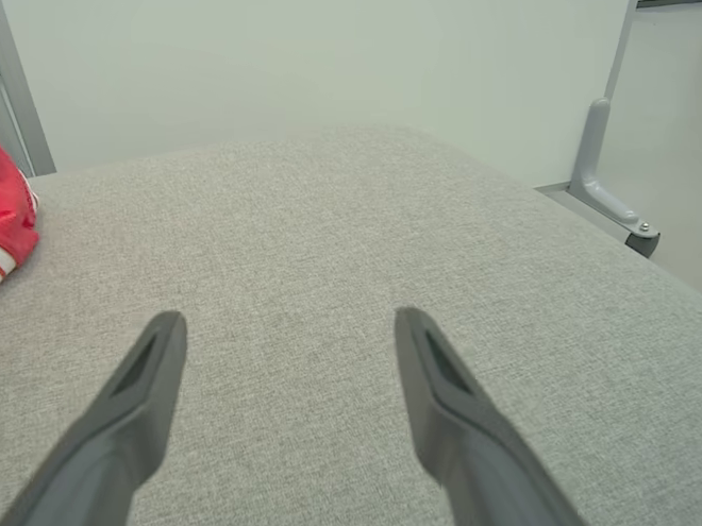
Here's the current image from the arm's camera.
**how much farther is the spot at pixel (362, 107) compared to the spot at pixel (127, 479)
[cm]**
78.3 cm

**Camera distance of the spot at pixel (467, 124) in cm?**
97.1 cm

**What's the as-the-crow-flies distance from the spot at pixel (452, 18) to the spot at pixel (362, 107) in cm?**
18.8 cm

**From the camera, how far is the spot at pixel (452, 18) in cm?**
84.7 cm

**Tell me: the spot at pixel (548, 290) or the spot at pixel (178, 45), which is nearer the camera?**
The spot at pixel (548, 290)

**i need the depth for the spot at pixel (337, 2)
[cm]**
75.3 cm

